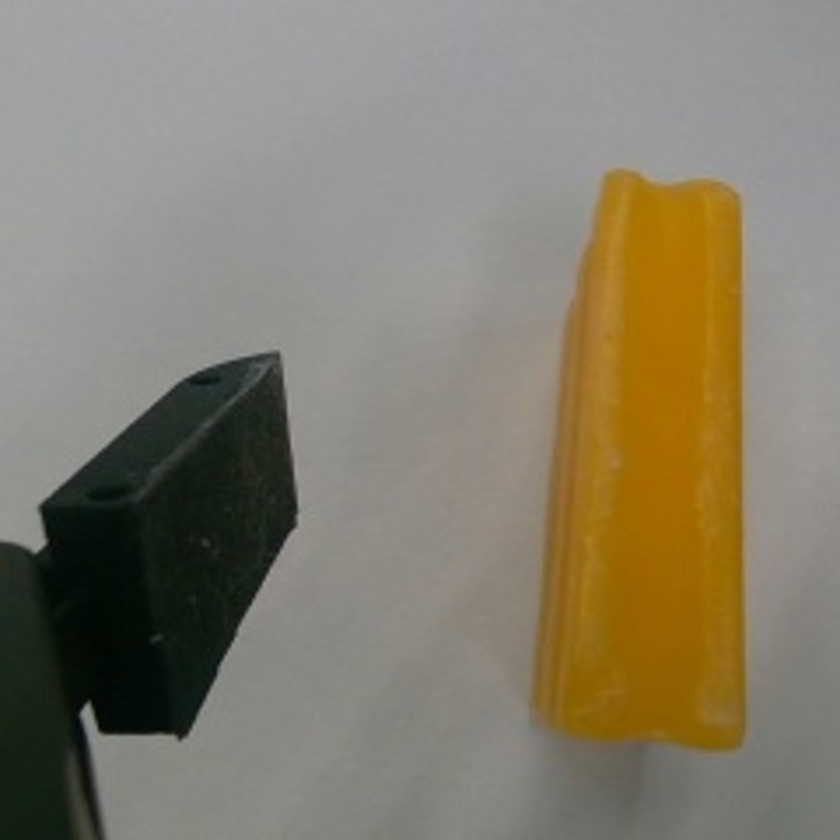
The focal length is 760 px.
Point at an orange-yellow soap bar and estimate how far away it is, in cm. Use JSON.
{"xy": [642, 656], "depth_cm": 12.5}
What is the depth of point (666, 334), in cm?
14.5
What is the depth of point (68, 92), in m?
0.236
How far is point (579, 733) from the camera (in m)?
0.123
